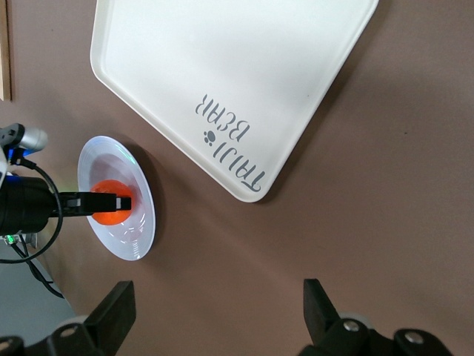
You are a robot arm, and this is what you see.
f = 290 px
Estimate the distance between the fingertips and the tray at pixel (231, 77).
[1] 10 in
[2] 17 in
1

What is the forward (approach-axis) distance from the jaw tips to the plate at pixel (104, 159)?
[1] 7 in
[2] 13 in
2

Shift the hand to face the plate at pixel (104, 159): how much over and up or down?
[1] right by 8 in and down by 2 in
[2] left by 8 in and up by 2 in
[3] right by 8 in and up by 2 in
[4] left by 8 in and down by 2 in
2

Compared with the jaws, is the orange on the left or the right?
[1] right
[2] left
2

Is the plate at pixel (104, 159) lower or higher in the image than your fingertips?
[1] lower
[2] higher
2

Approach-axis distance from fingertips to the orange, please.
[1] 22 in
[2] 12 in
2

